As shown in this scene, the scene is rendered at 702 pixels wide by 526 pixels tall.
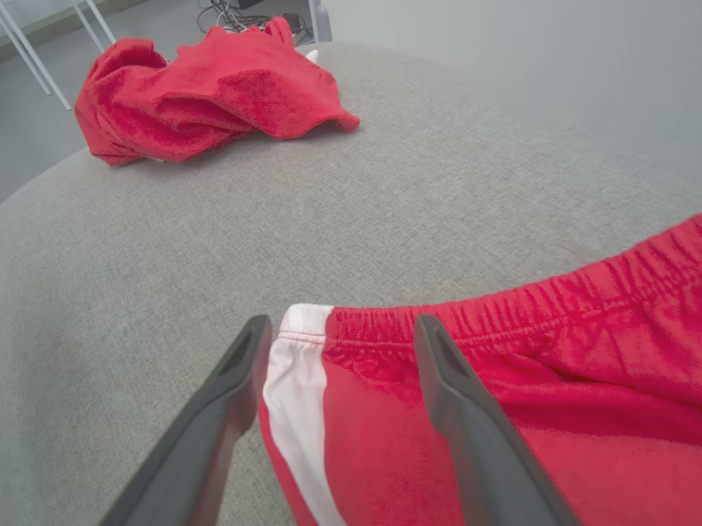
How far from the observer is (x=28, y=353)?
20.1cm

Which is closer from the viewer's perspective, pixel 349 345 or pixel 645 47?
pixel 349 345

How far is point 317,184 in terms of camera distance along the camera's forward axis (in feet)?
0.796

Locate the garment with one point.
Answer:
(561, 379)

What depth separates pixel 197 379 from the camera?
6.56 inches

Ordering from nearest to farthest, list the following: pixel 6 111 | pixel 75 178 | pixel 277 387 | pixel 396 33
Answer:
pixel 277 387, pixel 75 178, pixel 396 33, pixel 6 111

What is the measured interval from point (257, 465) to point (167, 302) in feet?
0.356

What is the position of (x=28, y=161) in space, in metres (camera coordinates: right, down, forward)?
(-1.223, -0.391, 1.319)

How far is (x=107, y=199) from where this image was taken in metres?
0.276

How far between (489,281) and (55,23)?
289.0cm

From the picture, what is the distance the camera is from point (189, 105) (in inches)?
9.73

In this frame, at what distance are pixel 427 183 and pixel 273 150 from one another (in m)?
0.122

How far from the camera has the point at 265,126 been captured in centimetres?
27.1

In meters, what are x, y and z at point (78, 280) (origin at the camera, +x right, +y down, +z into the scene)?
(-0.179, 0.011, 0.226)

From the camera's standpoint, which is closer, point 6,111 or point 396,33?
point 396,33

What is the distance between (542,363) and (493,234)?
82 mm

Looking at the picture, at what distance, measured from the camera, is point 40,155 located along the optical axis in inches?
52.29

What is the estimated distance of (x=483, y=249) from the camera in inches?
7.50
